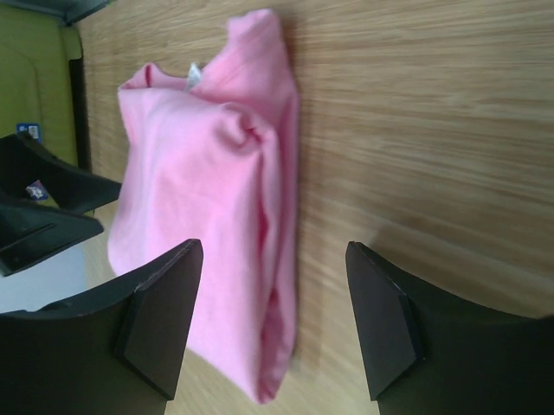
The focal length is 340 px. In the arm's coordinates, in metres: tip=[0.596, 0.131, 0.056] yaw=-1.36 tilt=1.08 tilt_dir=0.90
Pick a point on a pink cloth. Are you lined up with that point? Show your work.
Pink cloth: at (210, 175)
Where the gripper would land, going straight down: (324, 237)
Error right in the picture: about -0.042 m
Error up in the picture: about 0.030 m
Picture right, in the arm's axes = (cos(yaw), sin(yaw)) = (cos(-1.36), sin(-1.36)) = (0.209, -0.978)
Picture up, in the arm's axes = (-sin(yaw), cos(yaw)) = (0.978, 0.209)
Move = error right * picture right + error up * picture up = -0.042 * (0.209, -0.978) + 0.030 * (0.978, 0.209) = (0.021, 0.047) m
New position = tip + move = (0.596, 0.131) + (0.021, 0.047) = (0.617, 0.178) m
Distance to move = sqrt(0.021^2 + 0.047^2) = 0.051 m
Lined up (within 0.02 m)? 0.051 >= 0.02, so no
